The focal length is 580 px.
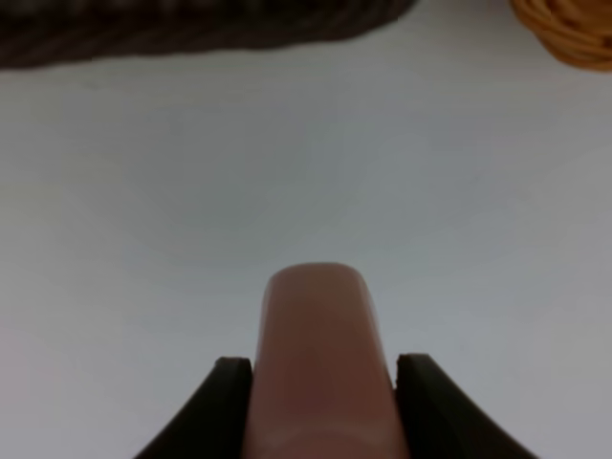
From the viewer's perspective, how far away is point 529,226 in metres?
0.25

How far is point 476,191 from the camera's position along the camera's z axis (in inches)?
9.54

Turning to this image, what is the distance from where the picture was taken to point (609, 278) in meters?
0.25

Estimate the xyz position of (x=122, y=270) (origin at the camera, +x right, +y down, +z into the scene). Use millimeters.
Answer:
(-70, 18, 227)

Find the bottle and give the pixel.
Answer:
(318, 353)

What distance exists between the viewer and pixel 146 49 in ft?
0.71

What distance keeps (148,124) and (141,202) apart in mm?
30

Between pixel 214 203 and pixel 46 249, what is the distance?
0.07 metres

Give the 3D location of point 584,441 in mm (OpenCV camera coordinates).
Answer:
(121, 93, 253)

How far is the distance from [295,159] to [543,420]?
153 millimetres

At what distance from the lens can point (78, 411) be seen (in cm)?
22.9

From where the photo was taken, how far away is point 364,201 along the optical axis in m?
0.24

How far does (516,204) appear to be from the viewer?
9.69 inches

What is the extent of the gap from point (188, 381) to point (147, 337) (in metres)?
0.02

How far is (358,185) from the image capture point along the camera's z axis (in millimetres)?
235
